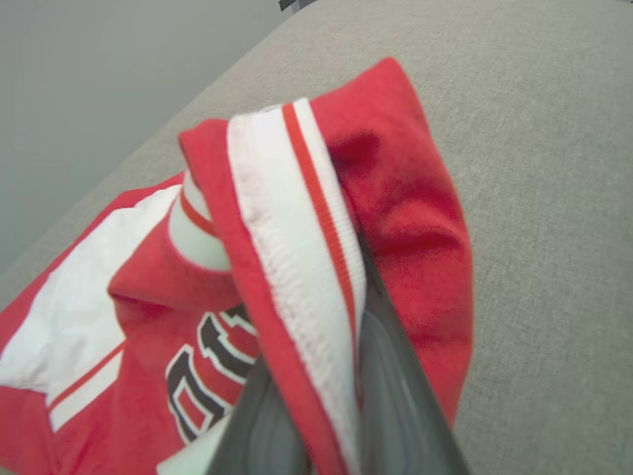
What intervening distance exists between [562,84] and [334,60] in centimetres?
22.3

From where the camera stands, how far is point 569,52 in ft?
0.975

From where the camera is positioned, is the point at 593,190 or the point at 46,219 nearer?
the point at 593,190

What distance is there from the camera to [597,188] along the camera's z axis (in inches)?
8.04

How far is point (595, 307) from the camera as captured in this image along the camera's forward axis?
0.164 m

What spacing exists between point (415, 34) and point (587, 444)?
0.402m

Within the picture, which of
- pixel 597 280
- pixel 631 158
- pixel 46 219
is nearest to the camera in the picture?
pixel 597 280

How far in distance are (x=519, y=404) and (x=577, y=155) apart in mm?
183

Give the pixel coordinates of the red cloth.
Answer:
[409, 198]

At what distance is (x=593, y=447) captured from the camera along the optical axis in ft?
0.437

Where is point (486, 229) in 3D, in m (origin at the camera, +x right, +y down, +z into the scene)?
(0.104, -0.005, 0.194)

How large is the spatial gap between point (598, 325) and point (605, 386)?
3.0cm

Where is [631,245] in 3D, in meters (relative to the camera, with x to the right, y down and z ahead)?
(0.187, 0.005, 0.181)

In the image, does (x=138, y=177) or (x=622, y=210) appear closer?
(x=622, y=210)

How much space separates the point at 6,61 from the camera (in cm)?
37.0

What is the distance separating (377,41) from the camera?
0.367 m

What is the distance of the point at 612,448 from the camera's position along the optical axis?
13.2 cm

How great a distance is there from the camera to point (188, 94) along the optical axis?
58.0 centimetres
